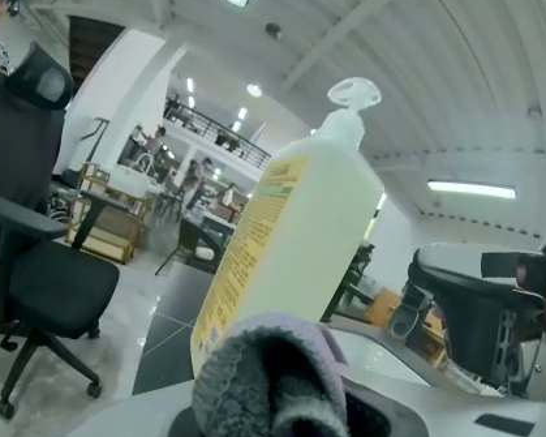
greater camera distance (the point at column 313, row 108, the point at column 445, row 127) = point at column 313, row 108
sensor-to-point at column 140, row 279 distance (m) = 1.64
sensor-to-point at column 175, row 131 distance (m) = 6.50
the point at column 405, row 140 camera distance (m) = 2.48
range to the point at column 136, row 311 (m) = 1.22
